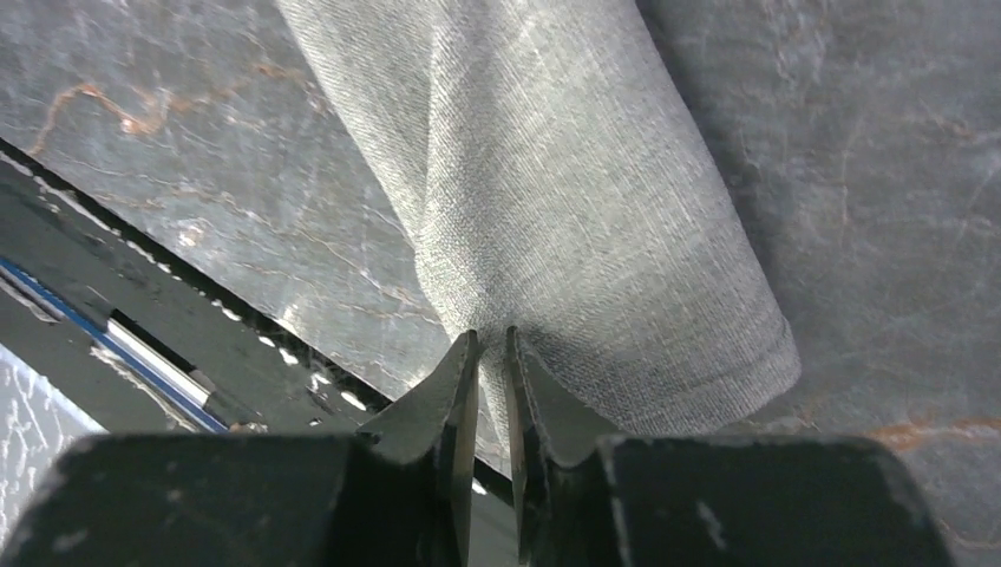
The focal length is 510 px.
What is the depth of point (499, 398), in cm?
15.7
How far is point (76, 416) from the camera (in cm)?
28.2
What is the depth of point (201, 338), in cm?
22.8
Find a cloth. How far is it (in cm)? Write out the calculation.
Pixel: (505, 99)
Endpoints: (416, 256), (689, 117)
Size in pixels = √((689 - 416)² + (256 - 117)²) = 306 px
Actual size ≈ 8.0 cm
Depth = focal length · actual size / size in pixels = 510 · 8.0 / 306 = 13.3 cm
